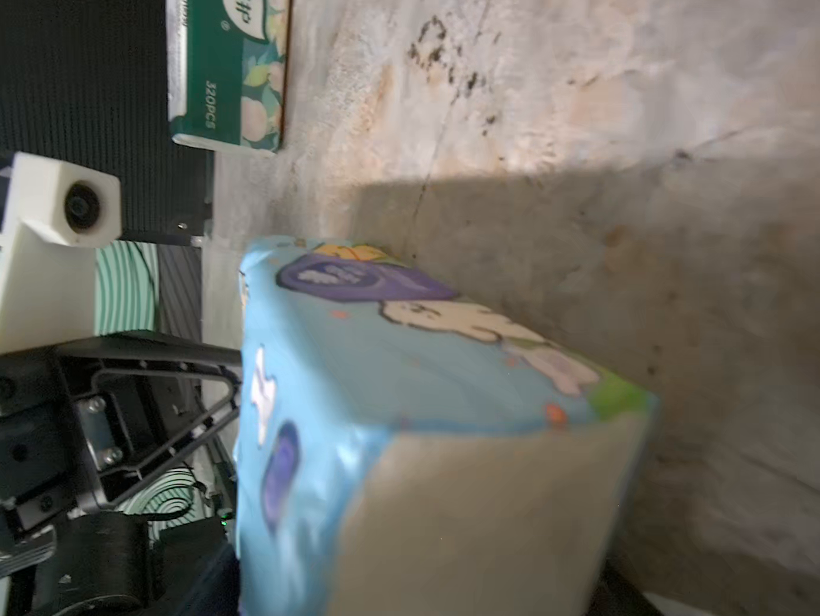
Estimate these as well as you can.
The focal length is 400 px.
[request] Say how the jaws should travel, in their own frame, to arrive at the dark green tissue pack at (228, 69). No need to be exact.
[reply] Left by 97 mm, then up by 116 mm, then forward by 205 mm.
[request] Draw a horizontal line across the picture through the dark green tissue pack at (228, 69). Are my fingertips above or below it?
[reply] Below.
